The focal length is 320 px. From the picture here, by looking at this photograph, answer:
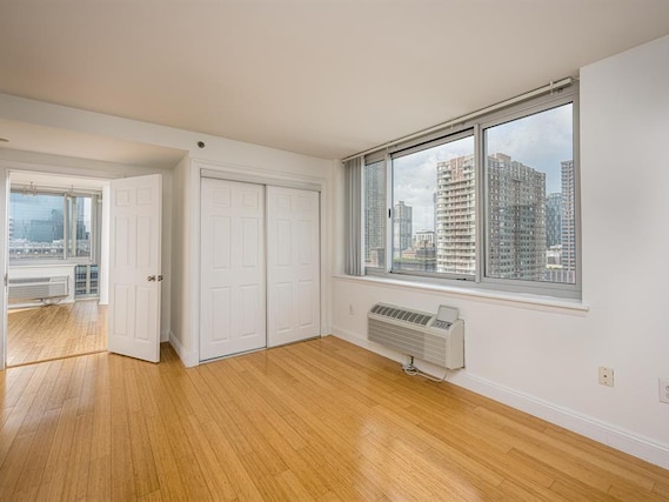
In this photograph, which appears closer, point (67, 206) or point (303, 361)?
point (303, 361)

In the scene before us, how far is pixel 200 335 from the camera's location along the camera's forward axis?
11.6 ft

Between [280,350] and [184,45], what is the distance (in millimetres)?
3110

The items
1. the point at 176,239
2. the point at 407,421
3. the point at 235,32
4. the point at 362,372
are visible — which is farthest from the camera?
the point at 176,239

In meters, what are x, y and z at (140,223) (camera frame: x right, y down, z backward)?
(-2.15, -0.30, -3.71)

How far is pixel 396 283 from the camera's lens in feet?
11.4

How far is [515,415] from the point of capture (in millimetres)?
2354

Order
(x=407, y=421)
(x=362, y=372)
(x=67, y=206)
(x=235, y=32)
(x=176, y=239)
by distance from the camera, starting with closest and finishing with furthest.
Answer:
(x=235, y=32), (x=407, y=421), (x=362, y=372), (x=176, y=239), (x=67, y=206)

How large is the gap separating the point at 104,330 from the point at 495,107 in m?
5.64

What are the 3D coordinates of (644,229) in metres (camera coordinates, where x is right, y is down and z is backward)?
(1.85, -0.13, -1.84)

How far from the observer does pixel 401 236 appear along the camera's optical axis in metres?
3.85

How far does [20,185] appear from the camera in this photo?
639 cm

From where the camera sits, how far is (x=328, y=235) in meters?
4.54

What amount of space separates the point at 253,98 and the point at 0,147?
278 cm

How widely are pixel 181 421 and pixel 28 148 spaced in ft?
10.5

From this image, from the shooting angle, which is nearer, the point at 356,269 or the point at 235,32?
the point at 235,32

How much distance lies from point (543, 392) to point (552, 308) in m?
0.63

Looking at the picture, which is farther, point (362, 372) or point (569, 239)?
point (362, 372)

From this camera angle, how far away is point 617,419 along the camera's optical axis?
1937 millimetres

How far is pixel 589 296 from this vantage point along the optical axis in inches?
81.0

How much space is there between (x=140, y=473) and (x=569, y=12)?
3376mm

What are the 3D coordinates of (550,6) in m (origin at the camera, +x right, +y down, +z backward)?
(1.08, -1.22, -1.57)

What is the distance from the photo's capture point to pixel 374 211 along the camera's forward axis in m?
4.14
